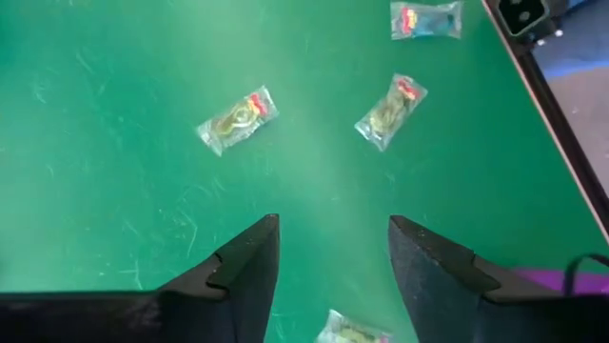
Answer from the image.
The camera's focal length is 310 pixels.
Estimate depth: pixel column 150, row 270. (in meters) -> about 0.284 meters
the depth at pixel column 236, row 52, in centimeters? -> about 30.7 centimeters
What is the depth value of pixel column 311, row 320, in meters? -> about 0.293 meters
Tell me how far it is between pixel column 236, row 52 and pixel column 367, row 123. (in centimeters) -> about 14.9 centimeters
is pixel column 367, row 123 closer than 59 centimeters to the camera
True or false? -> true
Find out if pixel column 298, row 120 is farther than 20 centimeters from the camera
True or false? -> true
